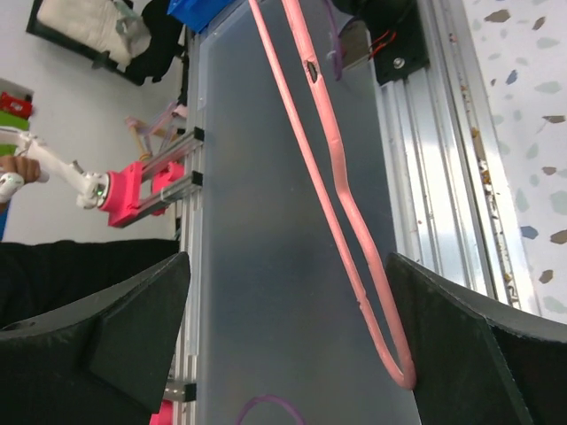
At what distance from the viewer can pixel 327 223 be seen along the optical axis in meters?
0.495

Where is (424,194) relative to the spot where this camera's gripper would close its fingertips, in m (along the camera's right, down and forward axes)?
(0.160, -0.046, 0.261)

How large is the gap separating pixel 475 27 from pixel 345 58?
18.4 centimetres

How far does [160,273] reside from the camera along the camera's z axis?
0.377 ft

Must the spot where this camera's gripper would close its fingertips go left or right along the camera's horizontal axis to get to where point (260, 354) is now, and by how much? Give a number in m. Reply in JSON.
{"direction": "left", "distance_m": 0.044}

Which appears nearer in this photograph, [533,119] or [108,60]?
[533,119]

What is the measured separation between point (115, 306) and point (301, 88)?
1.841ft

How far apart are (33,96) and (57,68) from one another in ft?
0.802

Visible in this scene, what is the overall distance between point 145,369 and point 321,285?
392 millimetres

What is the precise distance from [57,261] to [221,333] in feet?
1.662

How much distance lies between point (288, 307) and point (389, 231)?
7.55 inches

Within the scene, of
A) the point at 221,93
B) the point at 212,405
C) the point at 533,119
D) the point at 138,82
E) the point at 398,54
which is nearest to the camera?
the point at 533,119

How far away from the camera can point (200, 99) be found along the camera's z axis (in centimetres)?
83.4

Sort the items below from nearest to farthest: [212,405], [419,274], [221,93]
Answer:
[419,274] < [212,405] < [221,93]

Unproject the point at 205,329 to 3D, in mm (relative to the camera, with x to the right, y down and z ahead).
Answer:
(-157, 208, 644)

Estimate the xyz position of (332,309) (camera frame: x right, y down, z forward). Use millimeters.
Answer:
(56, 121, 461)

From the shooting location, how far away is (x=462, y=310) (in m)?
0.084

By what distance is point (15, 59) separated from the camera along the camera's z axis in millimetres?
1907

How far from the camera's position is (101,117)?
7.065 feet

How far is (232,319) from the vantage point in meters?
0.598

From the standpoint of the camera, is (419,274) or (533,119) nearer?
(419,274)

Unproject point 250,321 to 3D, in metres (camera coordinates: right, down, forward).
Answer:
(-0.065, 0.169, 0.566)

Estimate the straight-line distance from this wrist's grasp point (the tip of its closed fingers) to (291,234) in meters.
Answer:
0.389

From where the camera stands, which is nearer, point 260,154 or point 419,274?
point 419,274

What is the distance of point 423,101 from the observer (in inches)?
16.97

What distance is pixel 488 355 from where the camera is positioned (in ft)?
0.234

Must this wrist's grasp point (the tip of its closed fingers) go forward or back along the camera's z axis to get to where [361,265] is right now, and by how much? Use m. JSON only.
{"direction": "forward", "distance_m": 0.295}
